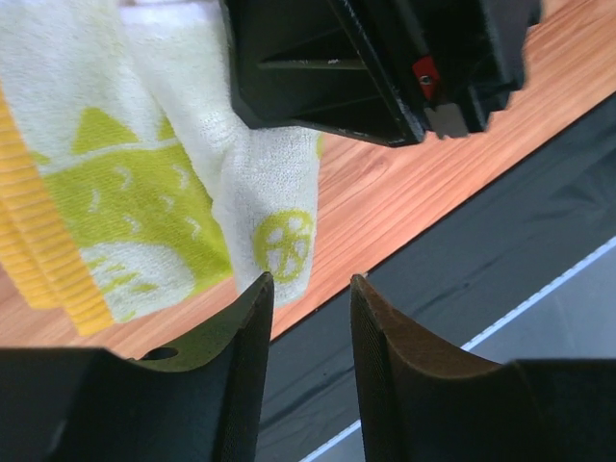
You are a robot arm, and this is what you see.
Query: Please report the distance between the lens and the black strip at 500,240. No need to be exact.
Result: approximately 25 centimeters
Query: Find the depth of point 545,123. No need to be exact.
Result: approximately 22 centimeters
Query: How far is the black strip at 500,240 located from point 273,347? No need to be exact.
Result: approximately 17 centimeters
